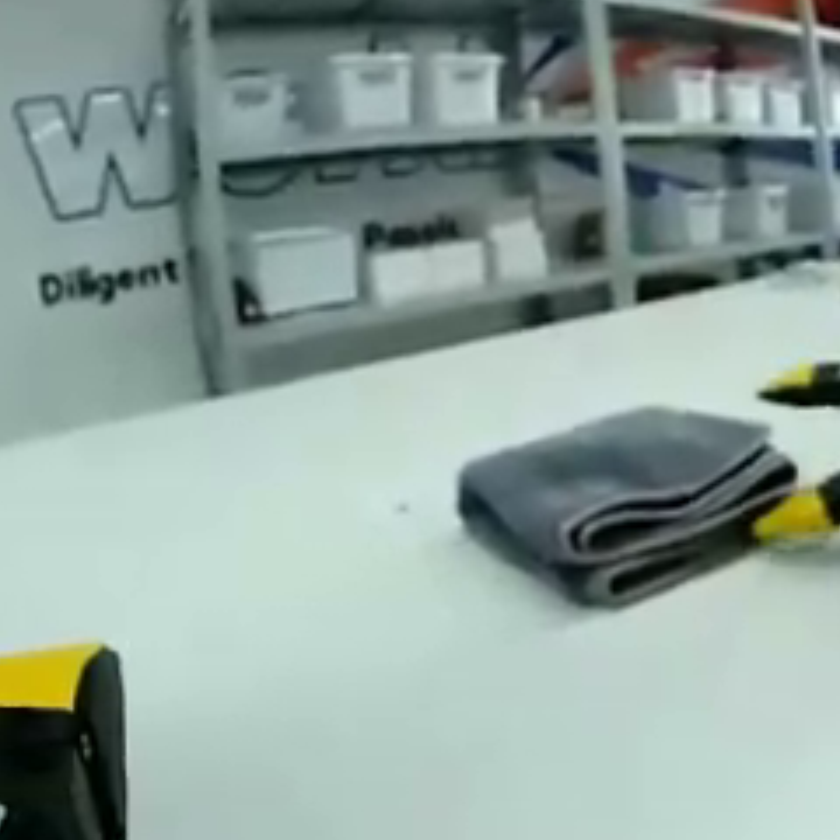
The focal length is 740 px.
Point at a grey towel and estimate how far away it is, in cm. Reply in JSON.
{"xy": [638, 502], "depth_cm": 41.4}
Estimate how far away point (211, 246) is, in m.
2.022
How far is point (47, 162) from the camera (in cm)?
221.1
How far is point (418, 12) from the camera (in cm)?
278.3
